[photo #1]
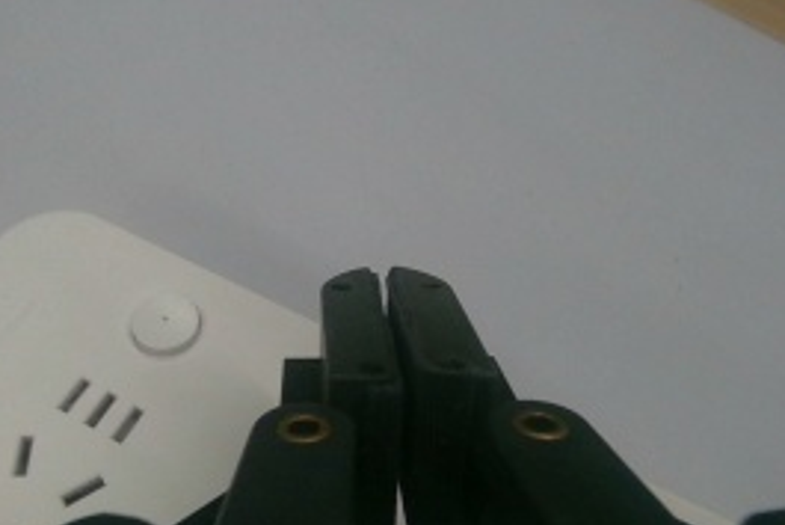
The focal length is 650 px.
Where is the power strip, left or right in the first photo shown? Left.
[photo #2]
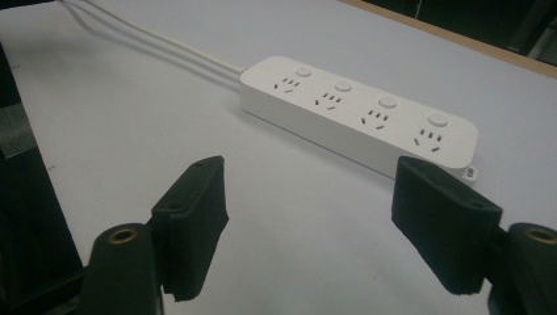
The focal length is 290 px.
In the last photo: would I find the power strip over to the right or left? Right.
